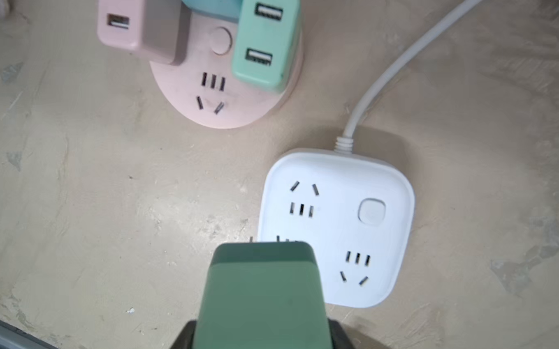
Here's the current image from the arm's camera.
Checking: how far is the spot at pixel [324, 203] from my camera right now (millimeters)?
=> 184 mm.
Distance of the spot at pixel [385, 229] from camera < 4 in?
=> No.
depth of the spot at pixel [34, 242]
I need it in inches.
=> 9.9 in.
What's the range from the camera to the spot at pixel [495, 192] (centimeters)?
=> 20.1 cm.
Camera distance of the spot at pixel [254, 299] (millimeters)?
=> 86 mm.
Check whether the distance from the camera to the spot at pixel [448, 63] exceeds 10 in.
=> No.
